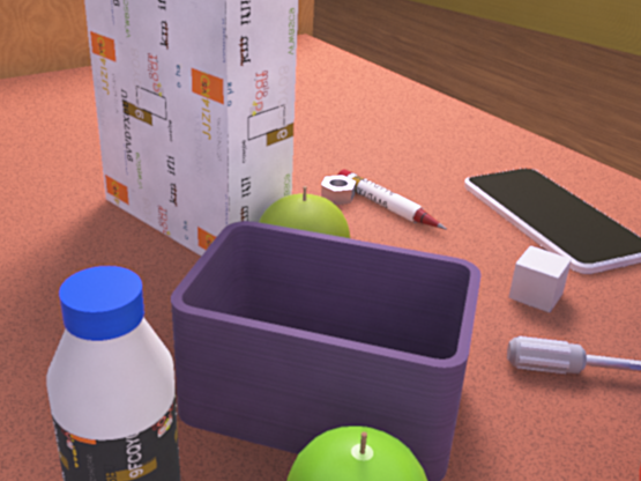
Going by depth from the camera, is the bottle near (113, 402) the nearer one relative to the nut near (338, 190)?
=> yes
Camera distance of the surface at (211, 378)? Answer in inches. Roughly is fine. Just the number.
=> 15
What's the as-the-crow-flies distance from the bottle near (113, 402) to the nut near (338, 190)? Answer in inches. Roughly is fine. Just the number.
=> 14
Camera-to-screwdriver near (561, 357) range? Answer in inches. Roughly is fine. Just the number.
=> 17
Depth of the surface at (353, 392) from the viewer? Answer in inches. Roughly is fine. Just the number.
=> 14
